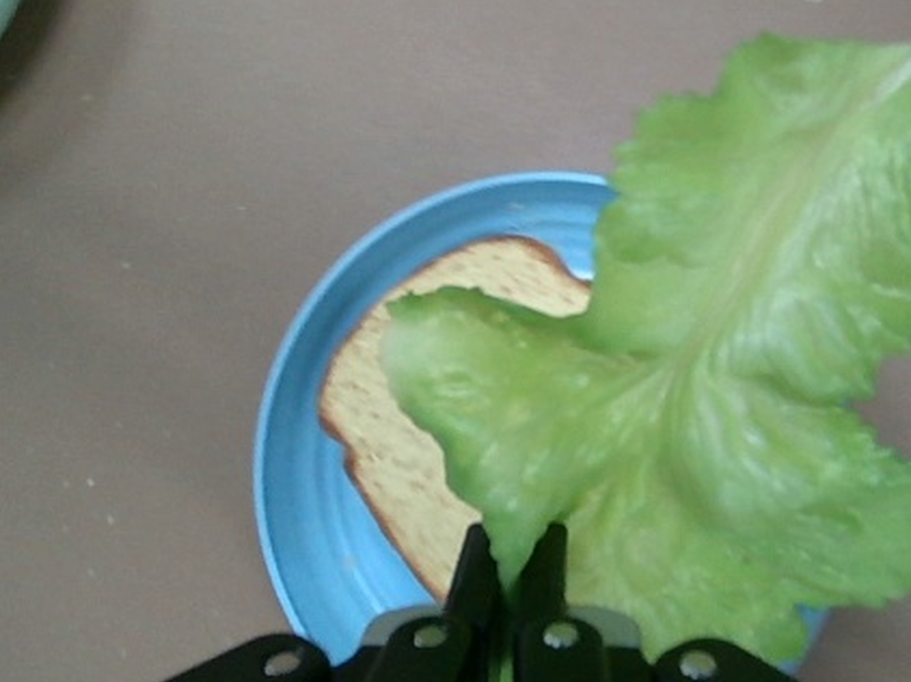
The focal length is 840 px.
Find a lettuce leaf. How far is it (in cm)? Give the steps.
Position in the image: (678, 421)
Endpoints: (393, 321), (884, 357)
Apparent span = √((884 - 393)² + (357 - 321)²) = 492 px
True span ≈ 8.7 cm
Depth = focal length × true span / apparent span = 840 × 8.7 / 492 = 14.9 cm
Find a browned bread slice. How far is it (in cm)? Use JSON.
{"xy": [393, 462], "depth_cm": 29.0}
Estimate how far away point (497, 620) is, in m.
0.14
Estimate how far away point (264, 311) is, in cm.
32.3
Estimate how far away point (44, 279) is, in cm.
33.8
